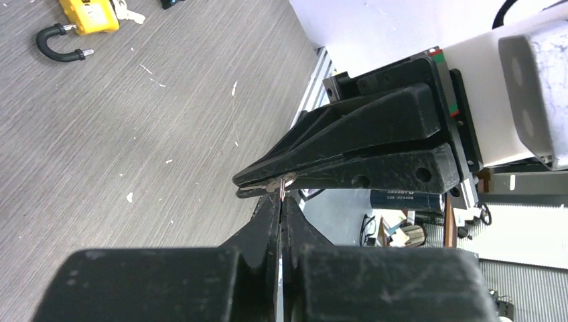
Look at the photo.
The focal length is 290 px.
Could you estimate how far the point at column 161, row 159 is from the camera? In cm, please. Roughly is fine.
approx. 36 cm

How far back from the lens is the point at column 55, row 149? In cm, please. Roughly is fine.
approx. 27 cm

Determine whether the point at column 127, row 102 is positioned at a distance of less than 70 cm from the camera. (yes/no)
yes

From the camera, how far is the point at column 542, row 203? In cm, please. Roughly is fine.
approx. 357 cm

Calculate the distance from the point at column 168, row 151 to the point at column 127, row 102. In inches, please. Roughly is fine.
approx. 3 in

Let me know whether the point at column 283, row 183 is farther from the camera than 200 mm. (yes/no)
no

